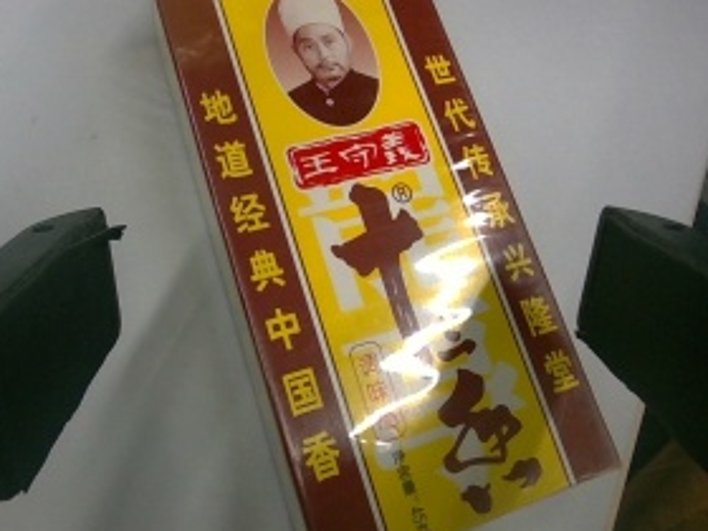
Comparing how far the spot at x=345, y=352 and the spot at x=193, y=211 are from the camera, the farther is the spot at x=193, y=211.
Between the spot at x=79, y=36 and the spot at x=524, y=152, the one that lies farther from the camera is the spot at x=524, y=152.
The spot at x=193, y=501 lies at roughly 4.1 inches from the camera.
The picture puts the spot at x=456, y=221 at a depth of 4.2 inches.
